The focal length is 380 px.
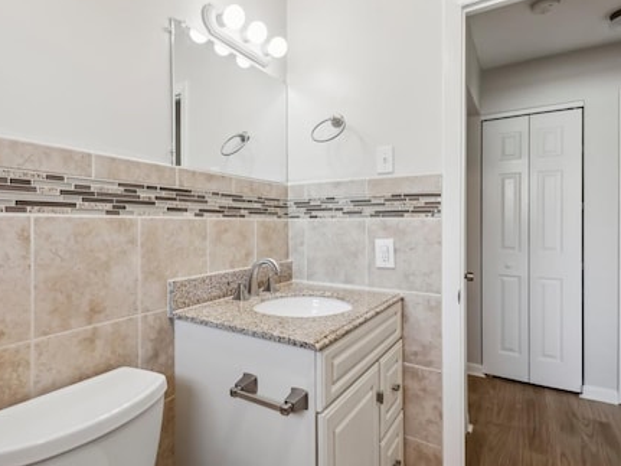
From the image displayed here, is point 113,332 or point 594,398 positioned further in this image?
point 594,398

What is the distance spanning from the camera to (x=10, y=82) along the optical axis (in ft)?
2.66

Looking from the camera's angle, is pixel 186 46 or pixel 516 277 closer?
pixel 186 46

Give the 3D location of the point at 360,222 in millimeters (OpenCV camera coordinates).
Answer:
(205, -44, 1695)

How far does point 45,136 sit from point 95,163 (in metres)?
0.14

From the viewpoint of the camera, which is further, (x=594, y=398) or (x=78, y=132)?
(x=594, y=398)

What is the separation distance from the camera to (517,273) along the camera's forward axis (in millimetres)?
2951

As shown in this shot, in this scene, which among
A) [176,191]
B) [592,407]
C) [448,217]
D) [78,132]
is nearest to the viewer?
[78,132]

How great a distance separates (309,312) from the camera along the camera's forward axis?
5.06 ft

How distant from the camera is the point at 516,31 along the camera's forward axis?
250 centimetres

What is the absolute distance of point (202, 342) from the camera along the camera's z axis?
1146 millimetres

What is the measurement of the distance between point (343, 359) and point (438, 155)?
91 cm

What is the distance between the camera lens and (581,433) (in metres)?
2.30

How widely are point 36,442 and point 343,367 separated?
0.75 meters

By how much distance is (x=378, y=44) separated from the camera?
1678 millimetres

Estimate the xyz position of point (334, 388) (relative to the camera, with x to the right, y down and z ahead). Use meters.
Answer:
(0.06, 0.42, 1.04)

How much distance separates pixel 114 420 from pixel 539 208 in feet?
9.71

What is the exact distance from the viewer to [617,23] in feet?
7.95

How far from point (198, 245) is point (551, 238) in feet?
8.34

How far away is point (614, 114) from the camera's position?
2705 millimetres

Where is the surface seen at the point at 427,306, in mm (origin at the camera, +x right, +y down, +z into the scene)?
(445, 290, 1580)

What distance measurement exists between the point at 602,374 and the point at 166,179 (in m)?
2.99

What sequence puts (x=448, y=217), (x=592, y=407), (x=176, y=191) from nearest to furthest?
(x=176, y=191), (x=448, y=217), (x=592, y=407)
